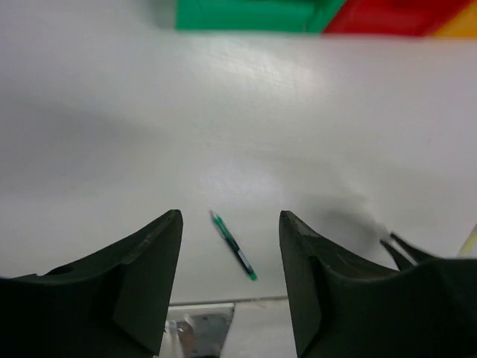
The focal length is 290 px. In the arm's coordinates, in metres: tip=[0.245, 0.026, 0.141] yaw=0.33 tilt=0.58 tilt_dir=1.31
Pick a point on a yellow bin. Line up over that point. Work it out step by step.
Yellow bin: pixel (463, 26)
Going straight down, the gripper lands at: (182, 144)
Error right in the picture ≈ 0.261 m
Error up in the picture ≈ 0.100 m
Picture right, in the arm's axes = (cos(yaw), sin(yaw)) = (cos(0.33), sin(0.33)) = (0.946, 0.324)
Picture up, in the arm's axes = (-sin(yaw), cos(yaw)) = (-0.324, 0.946)
Move = error right × picture right + error up × picture up = 0.261 × (0.946, 0.324) + 0.100 × (-0.324, 0.946) = (0.215, 0.179) m
New position = tip + move = (0.245, 0.026) + (0.215, 0.179) = (0.460, 0.205) m
Distance to move = √(0.215² + 0.179²) = 0.280 m
Lined up before the move (within 0.02 m)? 0.280 ≥ 0.02, so no
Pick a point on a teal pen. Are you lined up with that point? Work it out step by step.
Teal pen: pixel (218, 220)
Going straight down, the gripper lands at: (182, 144)
Error right in the picture ≈ 0.031 m
Error up in the picture ≈ -0.089 m
Picture right, in the arm's axes = (cos(yaw), sin(yaw)) = (cos(0.33), sin(0.33)) = (0.946, 0.324)
Picture up, in the arm's axes = (-sin(yaw), cos(yaw)) = (-0.324, 0.946)
Move = error right × picture right + error up × picture up = 0.031 × (0.946, 0.324) + (-0.089) × (-0.324, 0.946) = (0.058, -0.074) m
New position = tip + move = (0.245, 0.026) + (0.058, -0.074) = (0.303, -0.048) m
Distance to move = √(0.058² + (-0.074)²) = 0.094 m
Lined up (within 0.02 m)? 0.094 ≥ 0.02, so no
